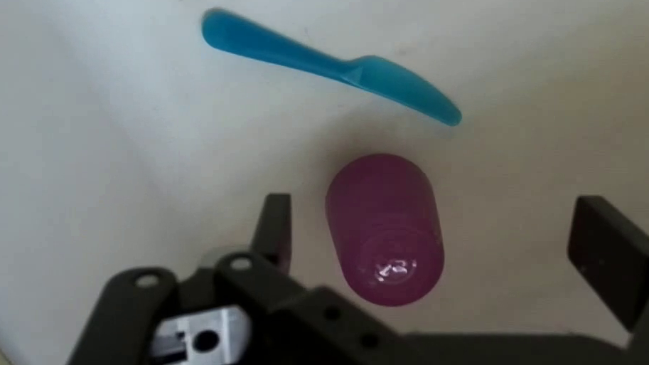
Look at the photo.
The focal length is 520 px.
<question>Do you know how wide the cup at x=385, y=230 is? Tell me briefly.</question>
<answer>Close to 63 mm.</answer>
<question>Give me the range from the camera to the cup at x=385, y=230. Tell me briefly.</question>
<answer>Approximately 291 mm.</answer>
